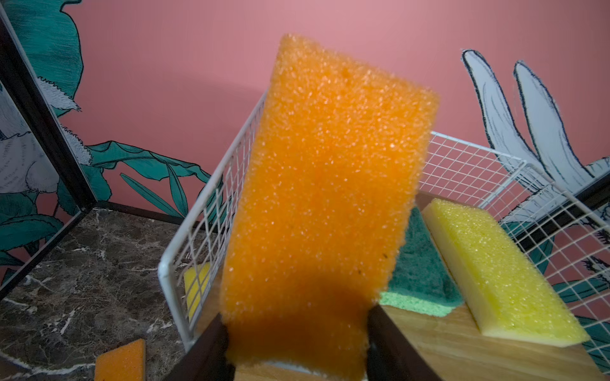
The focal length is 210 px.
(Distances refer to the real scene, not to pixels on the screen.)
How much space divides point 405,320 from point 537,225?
0.673 metres

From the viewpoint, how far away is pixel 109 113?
0.457 metres

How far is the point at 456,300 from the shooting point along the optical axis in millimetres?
143

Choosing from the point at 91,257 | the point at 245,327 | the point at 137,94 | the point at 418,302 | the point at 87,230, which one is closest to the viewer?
the point at 245,327

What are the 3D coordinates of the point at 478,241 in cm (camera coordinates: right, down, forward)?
(16.2, 4.8, 19.3)

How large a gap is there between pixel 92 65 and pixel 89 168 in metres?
0.276

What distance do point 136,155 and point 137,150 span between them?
15 millimetres

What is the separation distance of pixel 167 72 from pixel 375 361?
1.642ft

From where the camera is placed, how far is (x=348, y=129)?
0.072m

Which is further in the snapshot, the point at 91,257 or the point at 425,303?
the point at 91,257

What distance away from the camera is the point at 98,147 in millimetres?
510

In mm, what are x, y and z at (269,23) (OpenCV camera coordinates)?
(-50, -250, 354)

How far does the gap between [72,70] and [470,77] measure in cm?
74.5

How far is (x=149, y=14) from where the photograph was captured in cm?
35.0

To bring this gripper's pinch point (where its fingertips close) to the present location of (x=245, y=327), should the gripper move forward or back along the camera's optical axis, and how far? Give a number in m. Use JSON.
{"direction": "back", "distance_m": 0.025}

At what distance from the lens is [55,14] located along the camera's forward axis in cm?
35.4

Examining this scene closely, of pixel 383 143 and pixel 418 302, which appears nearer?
pixel 383 143

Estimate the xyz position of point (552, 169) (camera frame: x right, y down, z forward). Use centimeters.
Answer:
(56.8, -3.2, 47.9)

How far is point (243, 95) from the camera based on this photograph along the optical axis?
0.426 m

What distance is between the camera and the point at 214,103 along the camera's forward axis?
1.434 feet

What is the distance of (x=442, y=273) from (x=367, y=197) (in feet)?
0.432

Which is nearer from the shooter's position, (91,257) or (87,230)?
(91,257)

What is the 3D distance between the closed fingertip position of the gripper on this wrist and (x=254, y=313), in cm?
3.1

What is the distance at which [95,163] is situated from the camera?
1.773 feet

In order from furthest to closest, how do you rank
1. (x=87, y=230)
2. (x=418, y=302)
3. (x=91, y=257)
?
(x=87, y=230) → (x=91, y=257) → (x=418, y=302)

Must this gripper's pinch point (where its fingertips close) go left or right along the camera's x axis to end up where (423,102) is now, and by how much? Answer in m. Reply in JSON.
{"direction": "right", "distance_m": 0.042}

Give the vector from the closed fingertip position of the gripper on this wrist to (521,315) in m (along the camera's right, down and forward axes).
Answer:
(0.154, 0.035, 0.053)
